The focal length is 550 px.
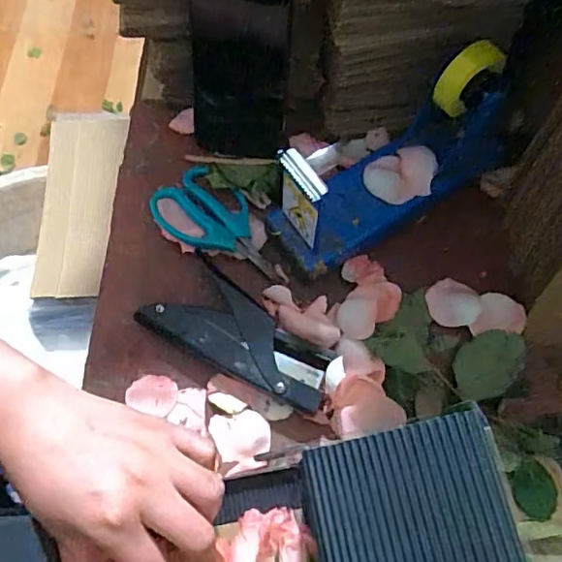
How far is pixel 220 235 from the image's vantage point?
461 mm

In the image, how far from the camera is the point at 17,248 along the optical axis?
114.3cm

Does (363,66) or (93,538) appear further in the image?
(363,66)

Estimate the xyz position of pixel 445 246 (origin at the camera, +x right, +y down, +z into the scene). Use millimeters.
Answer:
(135, -28, 456)

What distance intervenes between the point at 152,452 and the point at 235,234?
0.21m

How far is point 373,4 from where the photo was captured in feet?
1.30

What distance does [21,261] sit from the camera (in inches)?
44.94

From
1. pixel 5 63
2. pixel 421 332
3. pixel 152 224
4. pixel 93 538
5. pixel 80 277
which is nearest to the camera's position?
pixel 93 538

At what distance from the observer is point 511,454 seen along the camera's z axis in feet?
1.23

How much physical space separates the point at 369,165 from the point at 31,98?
1.42 meters

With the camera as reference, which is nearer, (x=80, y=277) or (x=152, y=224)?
(x=152, y=224)

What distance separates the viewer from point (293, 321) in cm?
43.1

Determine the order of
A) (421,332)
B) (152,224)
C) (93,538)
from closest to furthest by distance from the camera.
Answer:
(93,538) → (421,332) → (152,224)

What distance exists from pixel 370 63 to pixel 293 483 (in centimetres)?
32.4

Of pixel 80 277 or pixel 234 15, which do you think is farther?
pixel 80 277

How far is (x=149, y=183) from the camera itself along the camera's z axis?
0.50m

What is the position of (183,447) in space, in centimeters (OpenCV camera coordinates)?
(-5.8, 9.8, 32.8)

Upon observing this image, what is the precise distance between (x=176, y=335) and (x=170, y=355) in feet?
0.06

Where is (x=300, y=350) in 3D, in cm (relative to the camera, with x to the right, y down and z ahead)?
(1.5, 5.2, 41.3)

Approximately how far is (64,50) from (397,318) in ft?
5.15

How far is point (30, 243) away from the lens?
45.15 inches

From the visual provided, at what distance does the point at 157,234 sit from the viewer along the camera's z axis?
1.548ft
